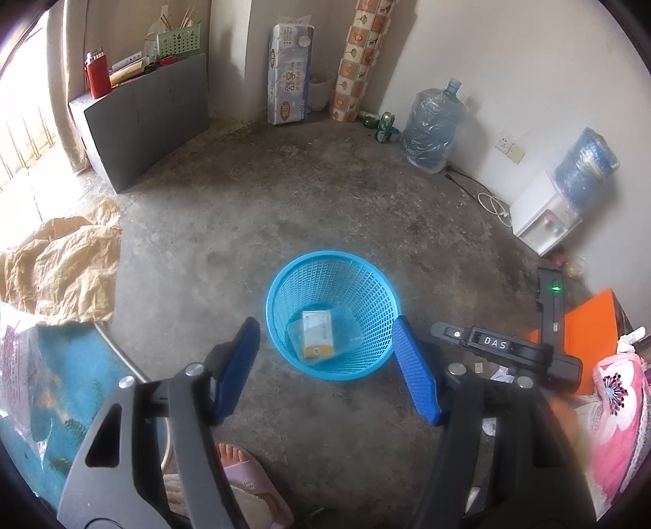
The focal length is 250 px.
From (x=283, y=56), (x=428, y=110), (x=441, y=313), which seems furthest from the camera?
(x=428, y=110)

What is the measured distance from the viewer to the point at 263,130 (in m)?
1.047

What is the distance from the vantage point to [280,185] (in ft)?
2.849

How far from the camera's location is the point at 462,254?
2.868ft

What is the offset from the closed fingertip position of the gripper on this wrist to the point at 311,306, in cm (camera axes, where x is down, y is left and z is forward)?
(8.3, 4.2, 50.4)

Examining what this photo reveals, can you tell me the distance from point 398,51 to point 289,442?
1.649 metres

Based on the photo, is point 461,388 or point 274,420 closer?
point 461,388

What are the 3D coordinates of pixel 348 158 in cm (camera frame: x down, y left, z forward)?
(-44.6, -9.4, 103.7)

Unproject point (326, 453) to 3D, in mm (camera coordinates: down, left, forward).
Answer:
(463, 3, 466)

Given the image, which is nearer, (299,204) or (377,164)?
(299,204)

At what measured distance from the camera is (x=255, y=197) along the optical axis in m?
0.819

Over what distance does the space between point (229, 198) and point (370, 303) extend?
585 mm

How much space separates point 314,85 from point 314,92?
4.2cm

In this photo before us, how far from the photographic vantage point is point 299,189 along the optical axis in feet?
2.879

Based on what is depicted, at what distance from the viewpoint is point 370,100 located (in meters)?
1.216

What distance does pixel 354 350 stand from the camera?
0.551m

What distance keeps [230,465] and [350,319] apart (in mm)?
464

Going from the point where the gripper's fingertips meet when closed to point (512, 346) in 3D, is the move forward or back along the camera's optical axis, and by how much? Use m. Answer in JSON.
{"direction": "forward", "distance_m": 0.030}

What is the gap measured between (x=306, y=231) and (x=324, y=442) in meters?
0.609

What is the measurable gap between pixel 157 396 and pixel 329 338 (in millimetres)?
555

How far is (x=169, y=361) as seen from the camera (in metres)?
0.500

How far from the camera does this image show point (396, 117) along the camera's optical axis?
1.228 meters

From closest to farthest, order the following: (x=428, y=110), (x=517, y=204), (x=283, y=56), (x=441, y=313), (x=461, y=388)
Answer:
(x=461, y=388)
(x=441, y=313)
(x=283, y=56)
(x=428, y=110)
(x=517, y=204)

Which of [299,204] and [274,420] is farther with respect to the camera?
[299,204]

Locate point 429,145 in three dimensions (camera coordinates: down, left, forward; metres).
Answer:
(-0.549, -0.486, 1.039)

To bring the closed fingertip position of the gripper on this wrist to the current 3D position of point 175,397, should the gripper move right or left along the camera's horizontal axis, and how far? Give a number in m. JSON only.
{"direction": "left", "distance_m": 0.048}

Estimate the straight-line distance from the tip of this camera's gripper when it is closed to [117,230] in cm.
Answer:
19.6
